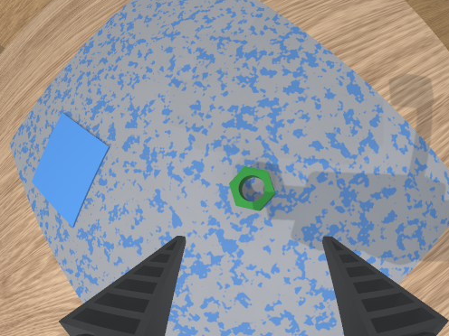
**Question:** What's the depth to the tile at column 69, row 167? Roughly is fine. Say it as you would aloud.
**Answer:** two hundred sixty-seven millimetres

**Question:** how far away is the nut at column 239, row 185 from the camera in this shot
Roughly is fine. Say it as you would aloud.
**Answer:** two hundred six millimetres

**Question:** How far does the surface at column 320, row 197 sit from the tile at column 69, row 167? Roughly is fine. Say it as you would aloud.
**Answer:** two hundred sixty-seven millimetres

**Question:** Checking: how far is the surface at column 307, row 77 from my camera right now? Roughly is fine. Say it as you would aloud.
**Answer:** two hundred twenty-two millimetres

